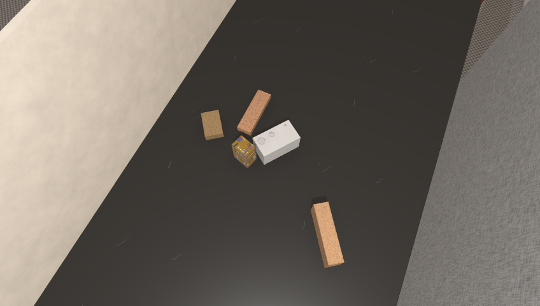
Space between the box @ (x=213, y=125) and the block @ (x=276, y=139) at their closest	3 inches
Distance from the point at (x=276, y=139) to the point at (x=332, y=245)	11 inches
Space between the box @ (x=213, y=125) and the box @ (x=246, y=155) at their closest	2 inches
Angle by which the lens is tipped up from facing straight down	23°
